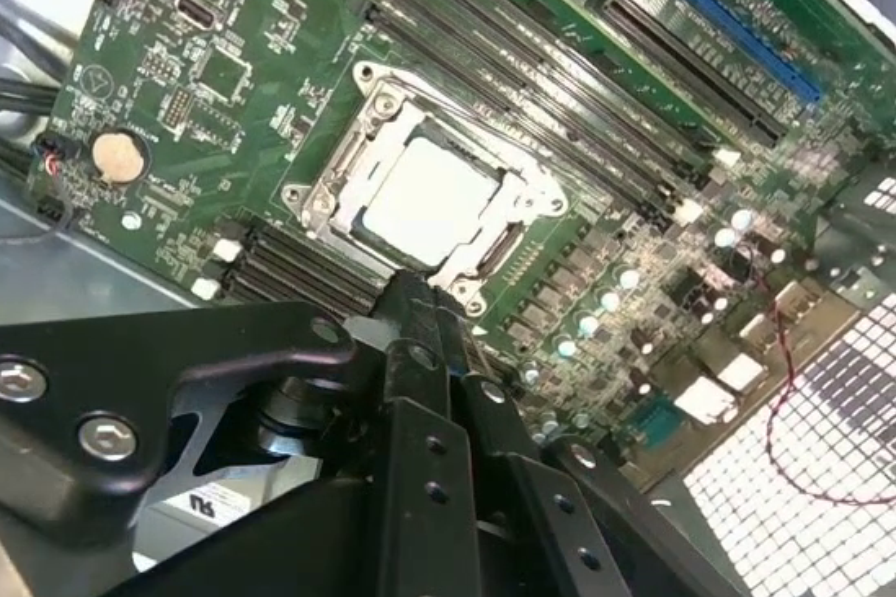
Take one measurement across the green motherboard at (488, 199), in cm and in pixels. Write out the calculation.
Real size ≈ 31.6 cm
Edge pixels: (74, 199), (834, 199)
Apparent size = 834 - 74 = 760 px
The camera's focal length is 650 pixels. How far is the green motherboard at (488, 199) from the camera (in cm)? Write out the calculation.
Depth = focal length · real size / apparent size = 650 · 31.6 / 760 = 27.0 cm
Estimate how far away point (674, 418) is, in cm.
30.7
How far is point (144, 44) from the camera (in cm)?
24.0
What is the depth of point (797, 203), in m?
0.267
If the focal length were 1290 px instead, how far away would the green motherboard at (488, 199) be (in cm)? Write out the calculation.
Depth = focal length · real size / apparent size = 1290 · 31.6 / 760 = 53.6 cm
